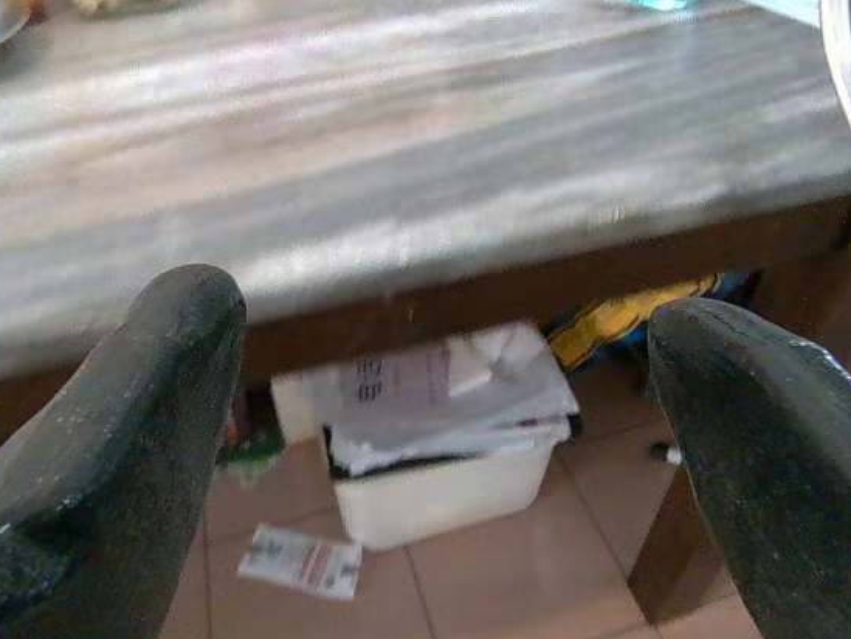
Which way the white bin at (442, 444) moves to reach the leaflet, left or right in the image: left.
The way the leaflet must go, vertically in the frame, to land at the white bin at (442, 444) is up.
